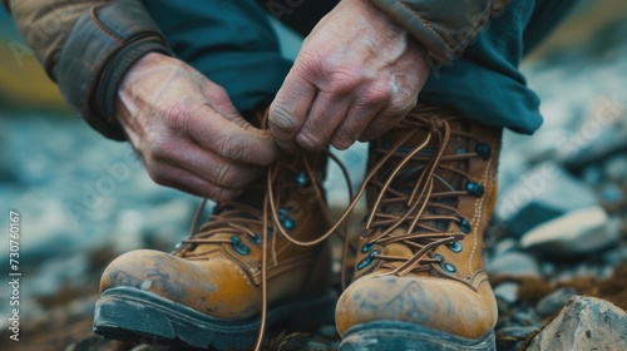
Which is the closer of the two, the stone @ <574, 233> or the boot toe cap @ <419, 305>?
Between the stone @ <574, 233> and the boot toe cap @ <419, 305>, the one that comes first in depth is the boot toe cap.

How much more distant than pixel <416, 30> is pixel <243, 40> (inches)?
The extra depth of pixel <243, 40> over pixel <416, 30> is 7.2 inches.

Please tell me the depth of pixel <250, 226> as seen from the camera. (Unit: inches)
The distance from the camera to pixel <250, 226> is 38.6 inches.

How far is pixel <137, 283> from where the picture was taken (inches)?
Pixel <137, 283> sits 34.3 inches from the camera.

